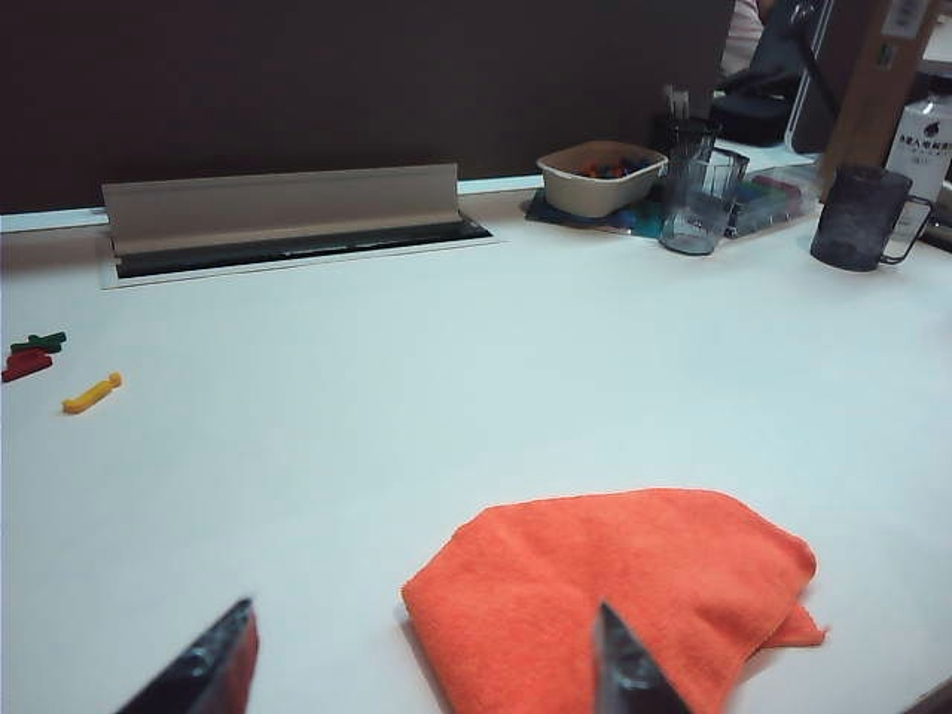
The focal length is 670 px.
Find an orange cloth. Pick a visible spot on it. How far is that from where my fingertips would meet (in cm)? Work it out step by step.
Where the fingertips would meet: at (422, 629), depth ≈ 9.5 cm
Orange cloth: at (625, 594), depth ≈ 31.4 cm
Ahead = object depth - fingertip depth = 31.4 - 9.5 = 21.9 cm
Right of the fingertips ≈ 7.3 cm
Down from the fingertips ≈ 7.1 cm
Distance = √(ahead² + right² + down²) = √(21.9² + 7.3² + 7.1²) = 24.2 cm
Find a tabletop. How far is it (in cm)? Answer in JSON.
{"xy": [446, 372], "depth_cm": 50.4}
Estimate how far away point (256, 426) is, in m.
0.43
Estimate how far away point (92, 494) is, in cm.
37.2
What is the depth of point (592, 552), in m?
0.34
